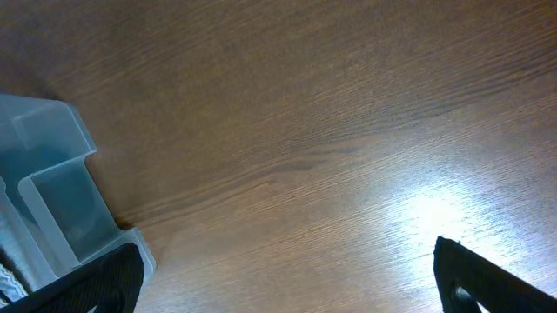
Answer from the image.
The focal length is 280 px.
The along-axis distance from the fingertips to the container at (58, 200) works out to 16 cm.
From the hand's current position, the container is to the left.
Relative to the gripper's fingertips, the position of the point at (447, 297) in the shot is lower.
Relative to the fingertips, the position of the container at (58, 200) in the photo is higher.
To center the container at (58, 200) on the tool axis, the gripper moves 22 cm left and 9 cm down.
